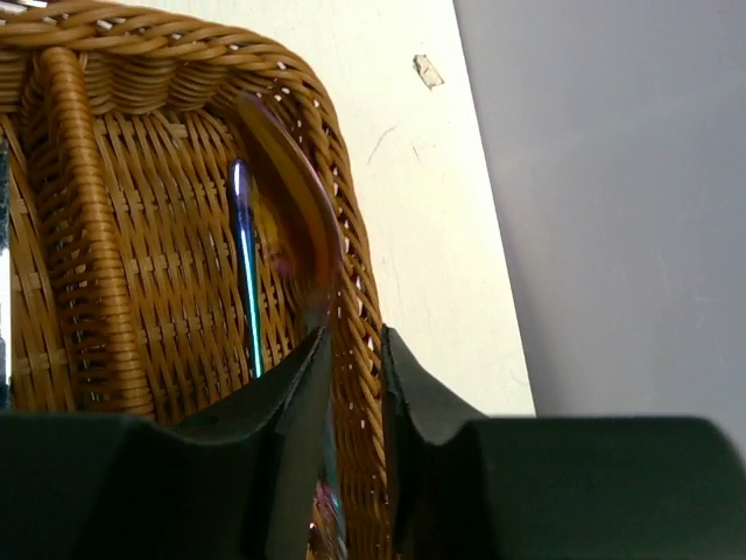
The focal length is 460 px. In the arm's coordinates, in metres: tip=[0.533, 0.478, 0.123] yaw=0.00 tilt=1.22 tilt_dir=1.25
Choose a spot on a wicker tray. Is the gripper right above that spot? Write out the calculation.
Wicker tray: pixel (118, 93)
Going straight down, the gripper lands at: (238, 351)
Gap right in the picture ≈ -0.067 m
Gap up in the picture ≈ 0.094 m
Picture right, in the arm's axes = (cos(yaw), sin(yaw)) = (cos(0.00), sin(0.00)) = (1.000, 0.000)
Picture up, in the arm's axes = (-sin(yaw), cos(yaw)) = (0.000, 1.000)
Move = gap right × picture right + gap up × picture up = -0.067 × (1.000, 0.000) + 0.094 × (0.000, 1.000) = (-0.067, 0.094) m
Goal = tip + move = (0.533, 0.478) + (-0.067, 0.094) = (0.466, 0.572) m
Length of the move = √((-0.067)² + 0.094²) = 0.115 m
Lined up (within 0.02 m)? 0.115 ≥ 0.02, so no
